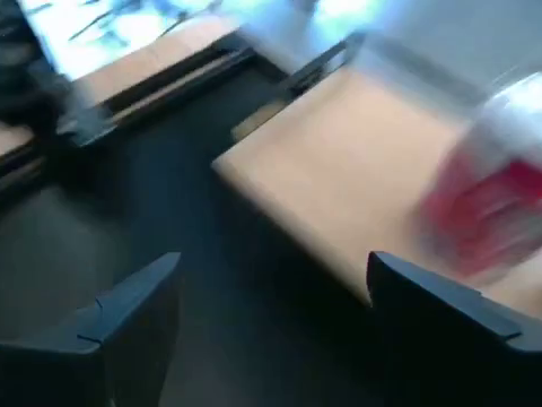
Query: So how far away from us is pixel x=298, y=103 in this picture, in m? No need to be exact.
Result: It's 0.40 m away.
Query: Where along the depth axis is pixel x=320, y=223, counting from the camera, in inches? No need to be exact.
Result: Estimated at 13 in.
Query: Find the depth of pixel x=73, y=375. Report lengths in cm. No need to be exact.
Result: Somewhere near 5 cm.
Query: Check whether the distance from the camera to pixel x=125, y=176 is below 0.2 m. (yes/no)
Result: No.
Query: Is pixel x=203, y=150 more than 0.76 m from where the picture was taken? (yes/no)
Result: No.
